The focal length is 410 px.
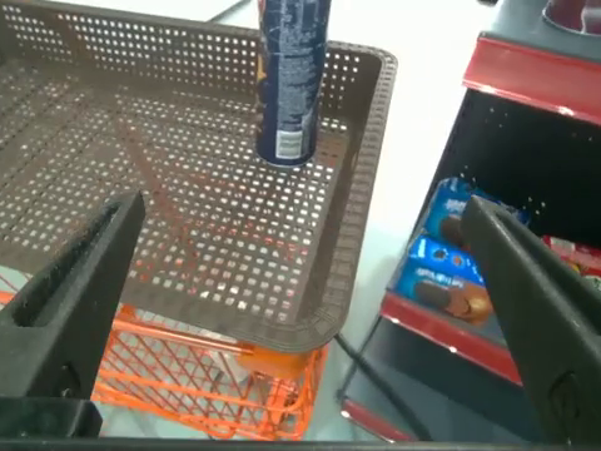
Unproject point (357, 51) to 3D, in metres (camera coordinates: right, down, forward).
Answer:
(0.056, -0.174, 0.417)

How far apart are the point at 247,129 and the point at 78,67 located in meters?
0.253

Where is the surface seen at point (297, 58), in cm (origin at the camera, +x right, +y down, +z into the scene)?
(-0.3, -12.4, 30.6)

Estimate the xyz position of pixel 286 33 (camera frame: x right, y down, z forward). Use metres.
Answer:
(-0.011, -0.137, 0.292)

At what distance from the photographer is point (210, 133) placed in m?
0.456

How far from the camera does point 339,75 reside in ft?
1.429

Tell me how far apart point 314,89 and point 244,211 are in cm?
12.7

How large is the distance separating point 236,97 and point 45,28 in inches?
10.15

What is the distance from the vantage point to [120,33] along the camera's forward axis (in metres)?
0.476

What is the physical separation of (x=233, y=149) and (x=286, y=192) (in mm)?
84

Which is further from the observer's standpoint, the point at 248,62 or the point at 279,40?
the point at 248,62

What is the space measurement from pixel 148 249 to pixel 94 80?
285 mm

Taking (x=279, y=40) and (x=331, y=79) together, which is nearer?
(x=279, y=40)

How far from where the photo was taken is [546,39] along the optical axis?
33.0cm

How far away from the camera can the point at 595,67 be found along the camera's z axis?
31.3 centimetres

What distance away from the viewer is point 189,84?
1.629 ft

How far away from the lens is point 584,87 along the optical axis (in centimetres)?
31.9

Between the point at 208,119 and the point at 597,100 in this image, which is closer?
the point at 597,100

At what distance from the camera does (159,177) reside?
40.9 cm

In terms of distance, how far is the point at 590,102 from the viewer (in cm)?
32.1

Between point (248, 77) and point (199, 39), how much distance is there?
0.069m
